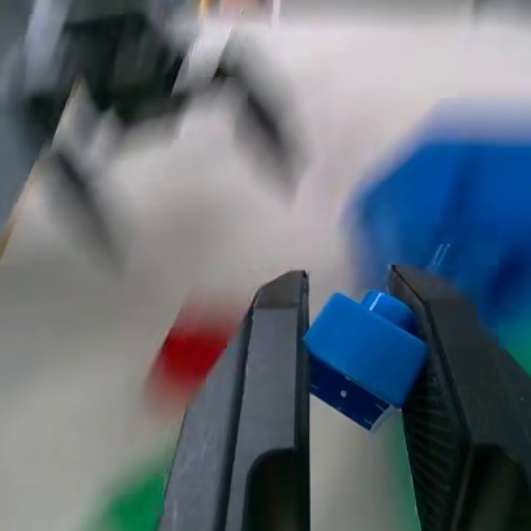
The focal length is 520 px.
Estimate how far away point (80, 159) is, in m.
0.223
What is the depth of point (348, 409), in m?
0.085
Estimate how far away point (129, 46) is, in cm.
22.1
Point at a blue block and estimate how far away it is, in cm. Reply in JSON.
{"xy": [367, 362], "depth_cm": 7.4}
